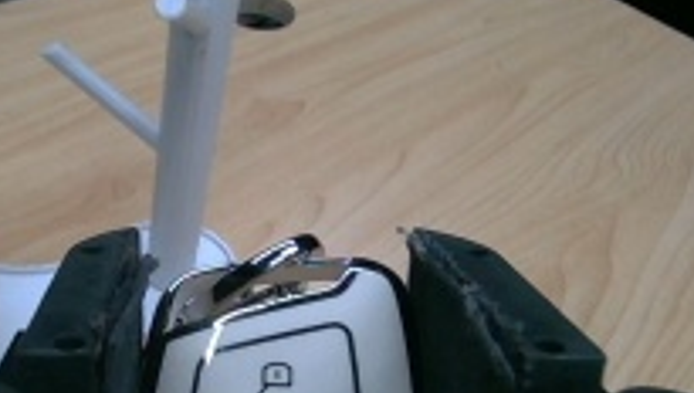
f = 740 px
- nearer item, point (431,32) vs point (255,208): point (255,208)
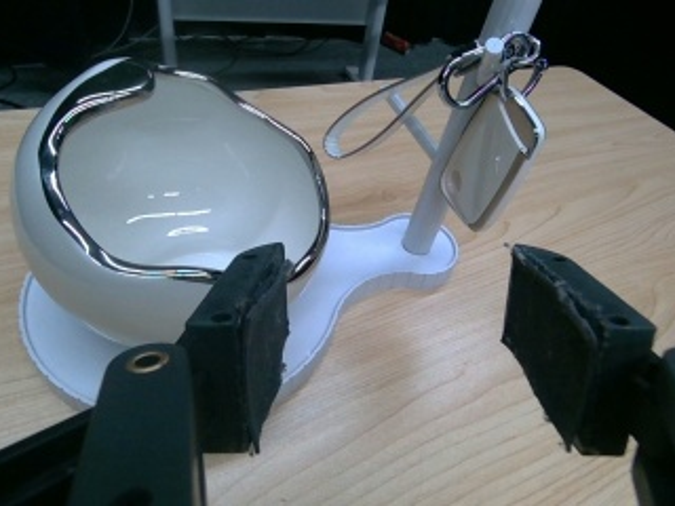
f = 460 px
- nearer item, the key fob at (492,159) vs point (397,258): key fob at (492,159)
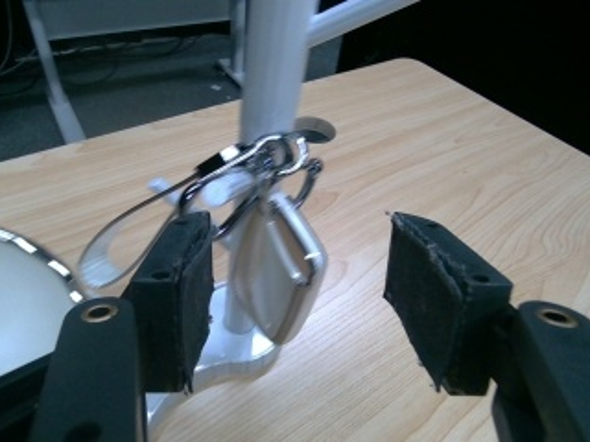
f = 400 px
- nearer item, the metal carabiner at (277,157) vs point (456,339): point (456,339)
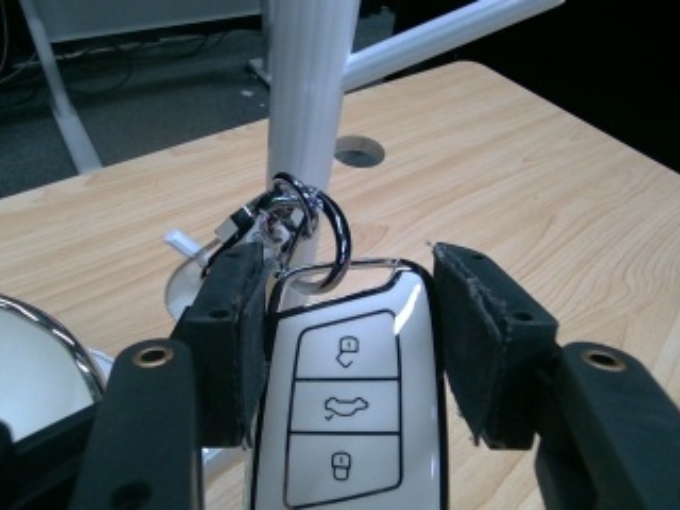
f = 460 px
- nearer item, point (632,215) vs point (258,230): point (258,230)
